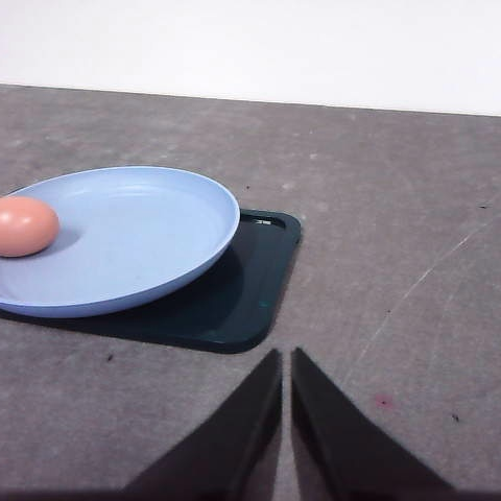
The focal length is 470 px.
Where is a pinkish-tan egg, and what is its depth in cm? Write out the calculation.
Location: (9, 227)
Endpoints: (14, 196), (14, 256)
Span in the image = 256 - 196 = 60 px
Actual span ≈ 4.3 cm
Depth = focal length × actual span / span in the image = 470 × 4.3 / 60 = 33.7 cm
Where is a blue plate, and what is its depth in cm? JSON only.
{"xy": [144, 229], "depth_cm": 38.1}
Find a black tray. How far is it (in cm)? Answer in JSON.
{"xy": [223, 312], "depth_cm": 30.8}
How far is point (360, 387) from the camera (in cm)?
26.4
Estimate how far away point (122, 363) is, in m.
0.275
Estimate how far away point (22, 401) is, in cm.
25.2
